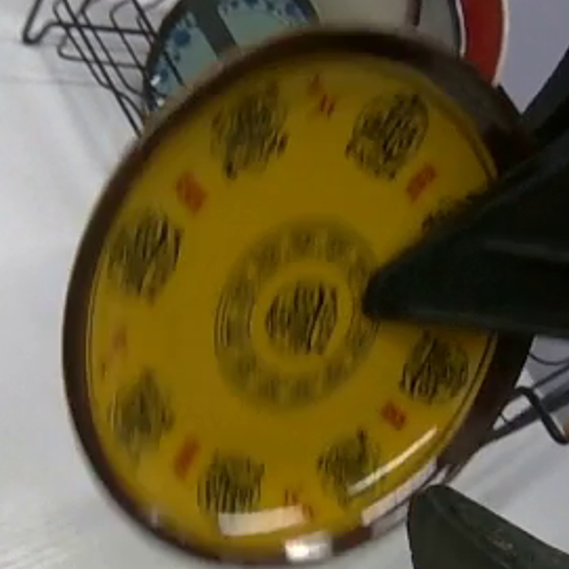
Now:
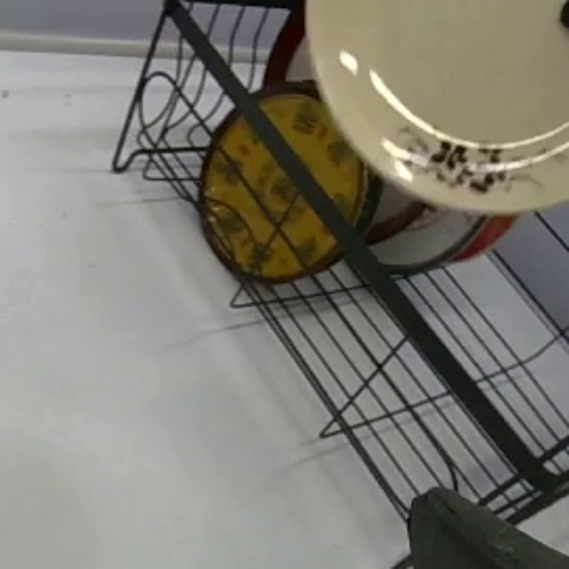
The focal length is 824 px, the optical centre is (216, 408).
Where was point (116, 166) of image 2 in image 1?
[26, 37]
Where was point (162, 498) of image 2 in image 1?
[55, 421]
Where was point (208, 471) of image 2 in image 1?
hidden
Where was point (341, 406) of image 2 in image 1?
hidden
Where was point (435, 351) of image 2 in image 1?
hidden
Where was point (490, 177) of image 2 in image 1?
moved
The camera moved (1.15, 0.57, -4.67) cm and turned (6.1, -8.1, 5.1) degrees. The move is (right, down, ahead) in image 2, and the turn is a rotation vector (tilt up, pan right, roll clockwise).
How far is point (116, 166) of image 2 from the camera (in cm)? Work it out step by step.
Same point in image 1: (26, 37)
Lens distortion: small
With the camera's turn undone = (26, 37) rotated by (-6.1, 8.1, -5.1) degrees = (124, 157)
Disparity in y = 157 − 166 = -9 px, too small to triangulate
Depth by eye ≈ 66.4 cm
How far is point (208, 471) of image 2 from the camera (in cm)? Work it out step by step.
Same point in image 1: hidden, so can't triangulate
Depth by eye ≈ 52.5 cm
